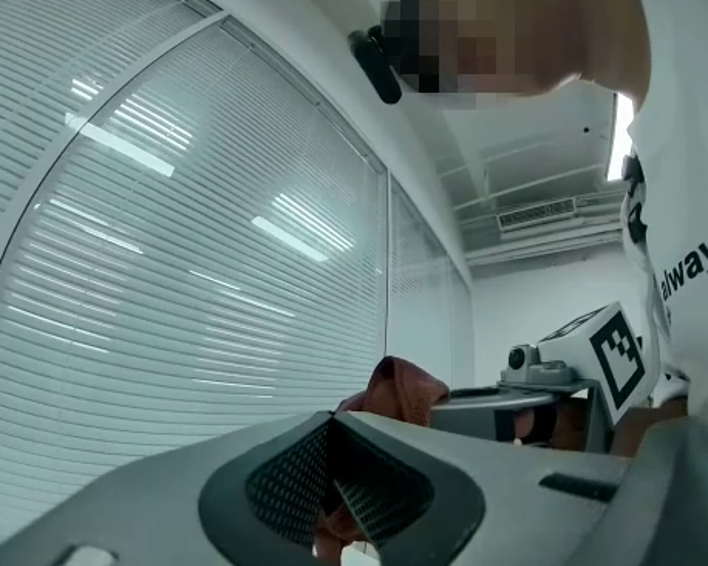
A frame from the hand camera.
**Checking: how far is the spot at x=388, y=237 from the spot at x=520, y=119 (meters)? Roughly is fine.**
about 1.17 m

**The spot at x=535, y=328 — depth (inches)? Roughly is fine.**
about 58 in

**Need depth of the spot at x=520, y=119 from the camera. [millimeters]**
about 1026 mm

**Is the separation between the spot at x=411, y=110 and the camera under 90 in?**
yes

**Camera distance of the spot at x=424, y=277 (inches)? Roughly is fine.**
about 36 in

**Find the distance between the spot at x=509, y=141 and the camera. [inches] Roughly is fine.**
about 46 in

